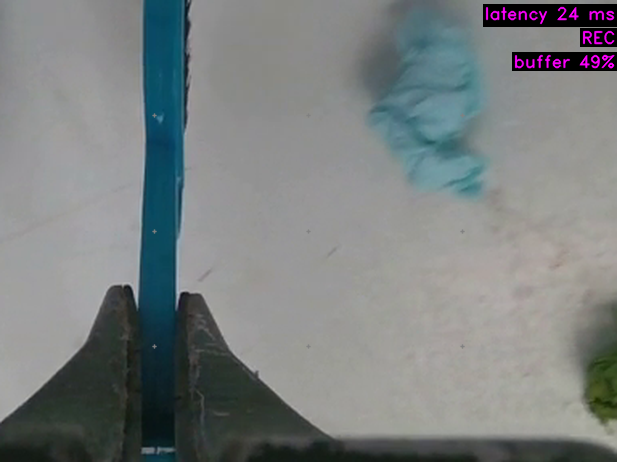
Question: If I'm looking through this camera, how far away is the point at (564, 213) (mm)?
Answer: 261

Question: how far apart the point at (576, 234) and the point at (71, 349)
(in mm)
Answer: 239

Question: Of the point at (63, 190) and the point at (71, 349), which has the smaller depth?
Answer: point at (63, 190)

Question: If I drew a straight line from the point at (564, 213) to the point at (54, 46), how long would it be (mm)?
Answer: 202

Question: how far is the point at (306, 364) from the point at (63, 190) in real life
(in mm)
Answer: 136

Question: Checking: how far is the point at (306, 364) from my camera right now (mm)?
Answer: 319

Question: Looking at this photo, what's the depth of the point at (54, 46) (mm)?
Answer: 265

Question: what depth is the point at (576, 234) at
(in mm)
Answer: 264

